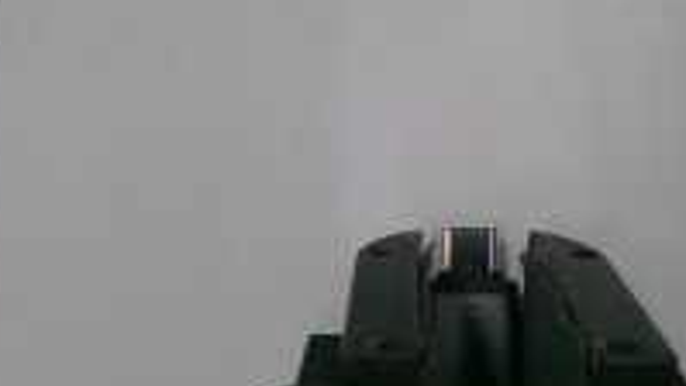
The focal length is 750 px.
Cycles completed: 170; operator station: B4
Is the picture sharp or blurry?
Somewhat blurry
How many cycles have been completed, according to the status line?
170 cycles have been completed.
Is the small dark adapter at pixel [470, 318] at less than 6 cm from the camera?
no
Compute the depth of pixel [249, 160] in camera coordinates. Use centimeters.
12.6 cm
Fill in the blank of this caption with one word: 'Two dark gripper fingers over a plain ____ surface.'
Grey
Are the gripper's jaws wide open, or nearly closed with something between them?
Nearly closed, around an object
